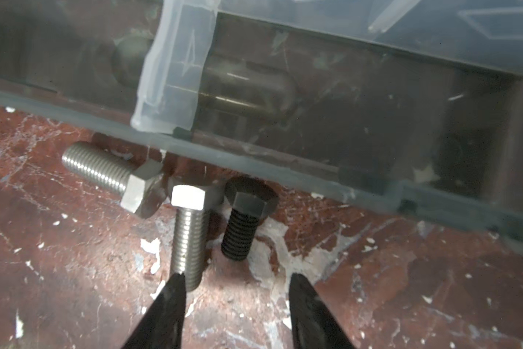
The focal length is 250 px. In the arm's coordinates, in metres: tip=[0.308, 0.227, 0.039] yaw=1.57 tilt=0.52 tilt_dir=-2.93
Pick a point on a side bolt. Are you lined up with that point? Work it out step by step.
Side bolt: pixel (112, 173)
Where the gripper would land: (236, 264)
Offset right in the picture ~ -0.057 m
Offset up in the picture ~ 0.038 m
Picture right, in the arm's axes = (cos(yaw), sin(yaw)) = (cos(1.57), sin(1.57)) = (0.001, 1.000)
Picture up, in the arm's axes = (-sin(yaw), cos(yaw)) = (-1.000, 0.001)
Move = offset right * picture right + offset up * picture up = -0.057 * (0.001, 1.000) + 0.038 * (-1.000, 0.001) = (-0.038, -0.057) m
New position = tip + move = (0.308, 0.227) + (-0.038, -0.057) = (0.270, 0.170) m
Distance to move = sqrt((-0.038)**2 + (-0.057)**2) = 0.069 m
Lined up (within 0.02 m)? 0.069 >= 0.02, so no
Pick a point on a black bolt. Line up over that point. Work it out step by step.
Black bolt: pixel (251, 197)
Where the gripper would land: (236, 264)
Offset right in the picture ~ 0.007 m
Offset up in the picture ~ 0.029 m
Picture right, in the arm's axes = (cos(yaw), sin(yaw)) = (cos(1.57), sin(1.57)) = (0.001, 1.000)
Picture up, in the arm's axes = (-sin(yaw), cos(yaw)) = (-1.000, 0.001)
Move = offset right * picture right + offset up * picture up = 0.007 * (0.001, 1.000) + 0.029 * (-1.000, 0.001) = (-0.029, 0.007) m
New position = tip + move = (0.308, 0.227) + (-0.029, 0.007) = (0.279, 0.234) m
Distance to move = sqrt((-0.029)**2 + 0.007**2) = 0.030 m
Lined up before the move (within 0.02 m)? 0.030 >= 0.02, so no
